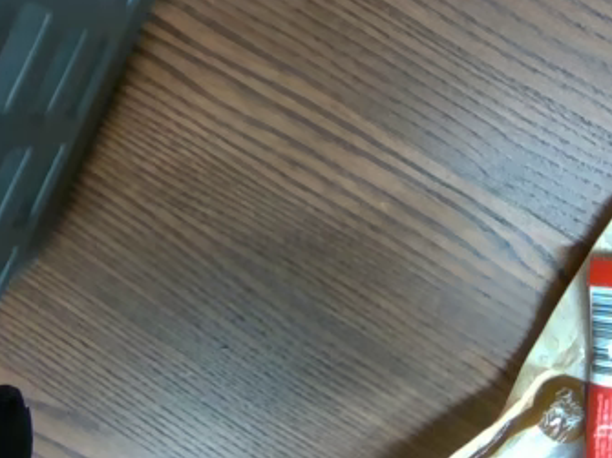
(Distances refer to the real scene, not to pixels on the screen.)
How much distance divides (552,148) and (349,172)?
0.247 ft

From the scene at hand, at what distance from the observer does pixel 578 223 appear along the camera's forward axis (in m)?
0.216

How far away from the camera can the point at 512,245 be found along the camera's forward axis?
0.220 metres

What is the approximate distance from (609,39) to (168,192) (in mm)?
174

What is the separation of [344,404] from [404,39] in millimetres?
142

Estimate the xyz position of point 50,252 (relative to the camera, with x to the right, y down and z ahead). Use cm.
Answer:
(-10.2, 0.9, 24.3)

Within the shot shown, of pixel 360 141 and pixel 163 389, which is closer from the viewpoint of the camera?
pixel 360 141

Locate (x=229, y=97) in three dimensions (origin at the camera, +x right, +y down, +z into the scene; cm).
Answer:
(-2.9, -5.0, 22.6)

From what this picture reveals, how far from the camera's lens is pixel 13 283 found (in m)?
0.246

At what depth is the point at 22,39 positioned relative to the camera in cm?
14.2

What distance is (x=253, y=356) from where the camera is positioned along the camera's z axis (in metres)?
0.237

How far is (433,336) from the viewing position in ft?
0.746

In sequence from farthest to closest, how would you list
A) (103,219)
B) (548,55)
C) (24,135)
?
(103,219) > (548,55) > (24,135)

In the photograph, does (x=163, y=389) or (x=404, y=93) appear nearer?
(x=404, y=93)

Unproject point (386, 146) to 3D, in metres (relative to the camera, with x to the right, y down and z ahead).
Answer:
(0.030, -0.031, 0.221)

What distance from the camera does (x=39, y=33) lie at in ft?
0.483

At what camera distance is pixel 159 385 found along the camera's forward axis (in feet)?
0.800

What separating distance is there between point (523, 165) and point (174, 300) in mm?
144

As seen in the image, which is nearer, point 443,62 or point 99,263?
point 443,62

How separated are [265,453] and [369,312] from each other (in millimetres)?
72

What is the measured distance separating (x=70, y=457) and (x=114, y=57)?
164 millimetres

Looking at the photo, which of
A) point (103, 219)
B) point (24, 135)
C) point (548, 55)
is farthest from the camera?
point (103, 219)

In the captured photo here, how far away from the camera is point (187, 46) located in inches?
8.88
